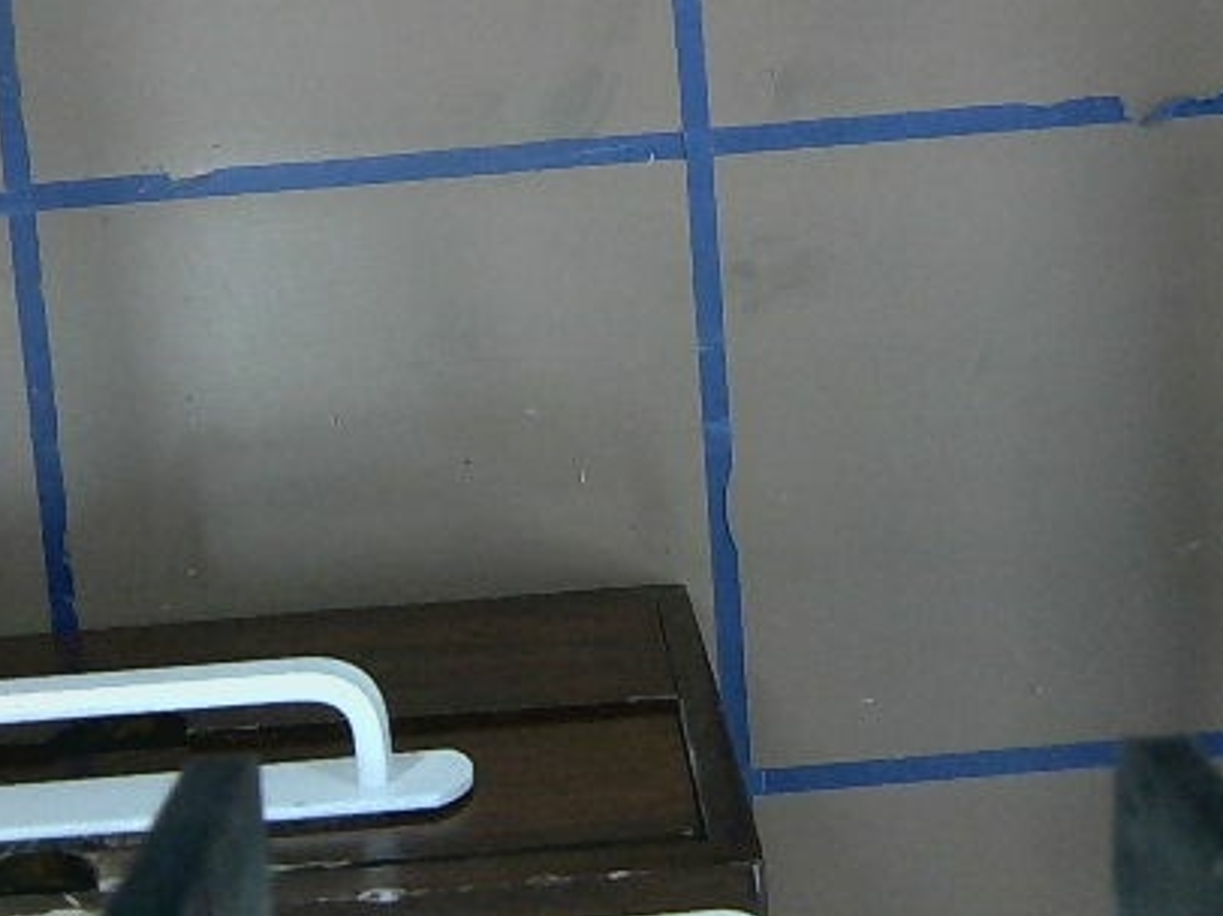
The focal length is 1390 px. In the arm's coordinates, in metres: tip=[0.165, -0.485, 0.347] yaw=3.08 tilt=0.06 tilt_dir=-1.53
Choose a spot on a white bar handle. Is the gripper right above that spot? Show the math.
White bar handle: at (299, 679)
Where the gripper would land: (618, 396)
Error right in the picture ≈ -0.084 m
Error up in the picture ≈ -0.050 m
Picture right, in the arm's axes = (cos(yaw), sin(yaw)) = (cos(3.08), sin(3.08)) = (-0.998, 0.062)
Picture up, in the arm's axes = (-sin(yaw), cos(yaw)) = (-0.062, -0.998)
Move = error right × picture right + error up × picture up = -0.084 × (-0.998, 0.062) + (-0.050) × (-0.062, -0.998) = (0.087, 0.045) m
New position = tip + move = (0.165, -0.485) + (0.087, 0.045) = (0.252, -0.440) m
Length of the move = √(0.087² + 0.045²) = 0.098 m
Lined up (within 0.02 m)? 0.098 ≥ 0.02, so no
